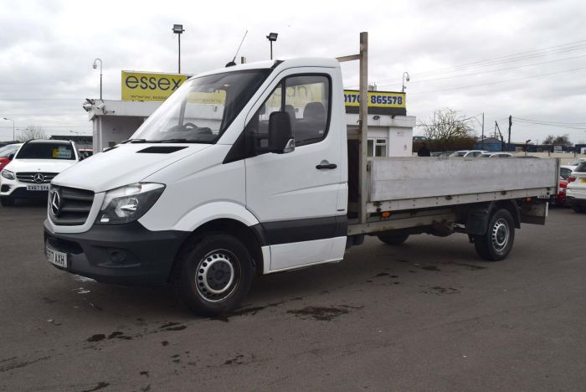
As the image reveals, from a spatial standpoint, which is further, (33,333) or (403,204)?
(403,204)

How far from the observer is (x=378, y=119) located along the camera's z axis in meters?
30.9

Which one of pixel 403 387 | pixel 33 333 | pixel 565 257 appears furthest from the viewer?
pixel 565 257

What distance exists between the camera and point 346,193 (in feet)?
20.1

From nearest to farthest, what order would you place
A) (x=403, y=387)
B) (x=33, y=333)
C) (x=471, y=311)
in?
1. (x=403, y=387)
2. (x=33, y=333)
3. (x=471, y=311)

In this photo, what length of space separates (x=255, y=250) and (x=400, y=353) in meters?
1.82

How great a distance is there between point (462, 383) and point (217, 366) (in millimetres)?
1789

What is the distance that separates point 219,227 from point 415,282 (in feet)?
9.79

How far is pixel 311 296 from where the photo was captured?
6176mm

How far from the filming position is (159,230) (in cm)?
478

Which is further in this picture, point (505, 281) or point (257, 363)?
point (505, 281)

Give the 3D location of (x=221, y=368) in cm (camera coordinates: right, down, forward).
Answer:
(-53, 128, 405)

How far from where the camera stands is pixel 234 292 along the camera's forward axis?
17.5 ft

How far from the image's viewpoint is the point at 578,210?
17109 millimetres

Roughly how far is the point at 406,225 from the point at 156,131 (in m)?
3.48

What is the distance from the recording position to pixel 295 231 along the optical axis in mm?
5707

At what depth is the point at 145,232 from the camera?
4.73 m

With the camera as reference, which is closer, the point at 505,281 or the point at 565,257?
the point at 505,281

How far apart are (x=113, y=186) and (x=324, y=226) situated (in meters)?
2.28

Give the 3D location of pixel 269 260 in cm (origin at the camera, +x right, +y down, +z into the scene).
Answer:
(-24, 65, 554)

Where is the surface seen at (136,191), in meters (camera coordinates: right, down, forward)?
(-1.36, -0.04, 4.72)

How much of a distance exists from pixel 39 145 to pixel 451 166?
41.2ft

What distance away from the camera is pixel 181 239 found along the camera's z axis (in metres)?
4.88
